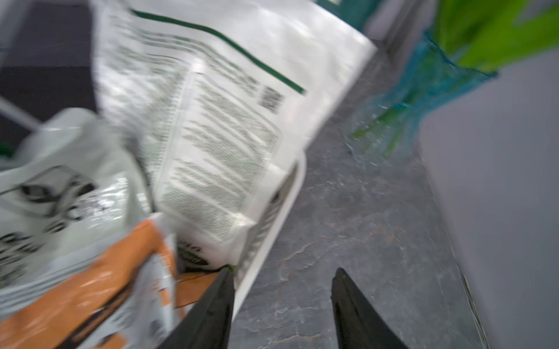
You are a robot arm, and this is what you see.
Input: distance camera pixel (x=336, y=65)
Tell me briefly.
Output: Looks like 100 millimeters.
Input: depth from camera for pixel (x=173, y=12)
Tell me briefly.
Output: Roughly 113 millimeters from the viewpoint.
Input: which is deeper pixel (x=290, y=322) or pixel (x=155, y=76)
Tell me briefly.
Output: Probably pixel (x=290, y=322).
Input: Let me know whether pixel (x=498, y=156) is farther from the camera than 200 millimeters. Reply YES or NO.
Output: YES.
Input: Let me check the distance from pixel (x=155, y=76) to pixel (x=357, y=239). Tell me briefly.
Output: Close to 311 millimeters.
Input: Which of pixel (x=357, y=239) and pixel (x=164, y=153) is at the greater distance from the camera? Answer in a sentence.
Output: Pixel (x=357, y=239) is farther.
Input: What's the length of the vector from pixel (x=164, y=153) to pixel (x=173, y=12)? Answer in a sentence.
Output: It comes to 91 millimeters.
Input: Estimate, in the real 3D scene, the distance from pixel (x=498, y=156) to pixel (x=290, y=322). Tell me briefly.
Output: Roughly 382 millimeters in a straight line.
